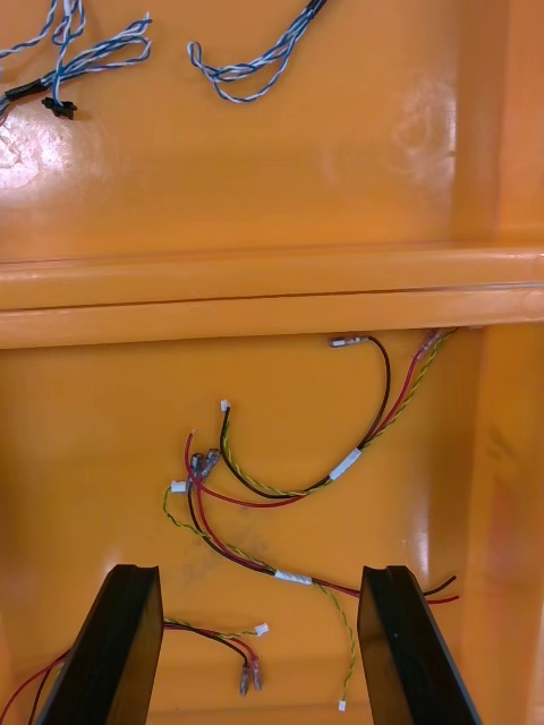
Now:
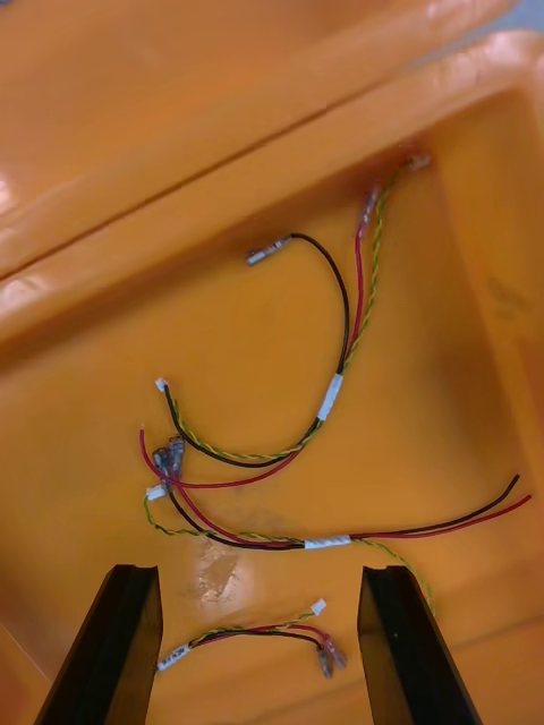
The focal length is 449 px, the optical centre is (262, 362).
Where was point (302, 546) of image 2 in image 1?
[272, 573]
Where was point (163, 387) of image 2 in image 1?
[226, 408]
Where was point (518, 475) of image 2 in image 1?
[455, 576]
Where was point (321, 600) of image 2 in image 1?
[265, 625]
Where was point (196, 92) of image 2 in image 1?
[349, 215]
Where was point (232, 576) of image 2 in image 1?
[204, 578]
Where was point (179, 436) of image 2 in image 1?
[218, 450]
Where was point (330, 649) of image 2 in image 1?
[254, 669]
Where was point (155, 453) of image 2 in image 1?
[194, 456]
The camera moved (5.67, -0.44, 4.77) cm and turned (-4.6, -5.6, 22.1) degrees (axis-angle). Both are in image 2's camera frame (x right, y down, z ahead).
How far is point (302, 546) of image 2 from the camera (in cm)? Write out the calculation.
In image 1: (272, 573)
Lens distortion: small
With the camera's turn undone = (272, 573) rotated by (4.6, 5.6, -22.1) degrees = (385, 507)
Parallax in x = 385 - 302 = 83 px
Pixels from centre = 385 - 262 = 123 px
Depth = (focal length * move right - pixels from centre * move ahead) / parallax = (449 * 5.67 - 123 * 4.77) / 83 = (2545.83 - 586.71) / 83 = 1959.12 / 83 = 23.6 cm
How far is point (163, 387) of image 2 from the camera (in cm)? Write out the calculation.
In image 1: (226, 408)
Lens distortion: small
With the camera's turn undone = (226, 408) rotated by (4.6, 5.6, -22.1) degrees = (282, 374)
Parallax in x = 282 - 163 = 119 px
Pixels from centre = 282 - 262 = 20 px
Depth = (focal length * move right - pixels from centre * move ahead) / parallax = (449 * 5.67 - 20 * 4.77) / 119 = (2545.83 - 95.4) / 119 = 2450.43 / 119 = 20.6 cm
